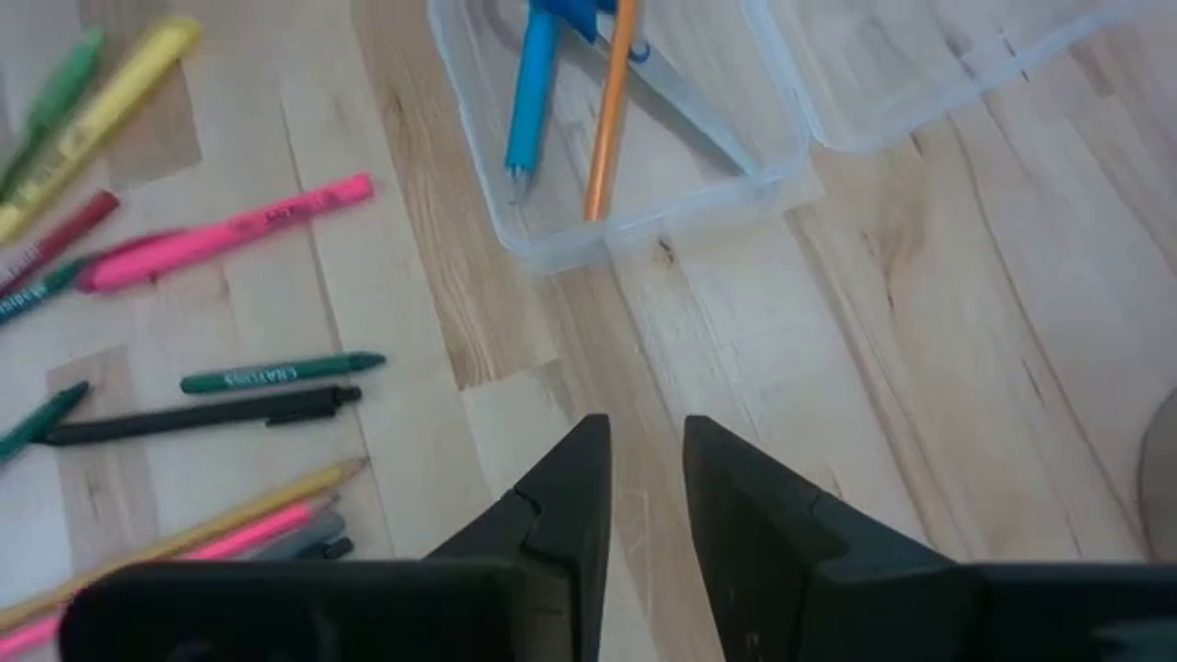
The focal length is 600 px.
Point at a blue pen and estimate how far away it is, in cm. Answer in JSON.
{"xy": [534, 83], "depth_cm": 26.3}
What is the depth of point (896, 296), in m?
0.246
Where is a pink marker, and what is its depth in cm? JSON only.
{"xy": [232, 234], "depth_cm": 26.6}
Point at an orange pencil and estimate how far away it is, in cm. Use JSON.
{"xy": [611, 111], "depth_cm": 26.3}
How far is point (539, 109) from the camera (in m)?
0.262
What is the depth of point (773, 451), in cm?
23.8
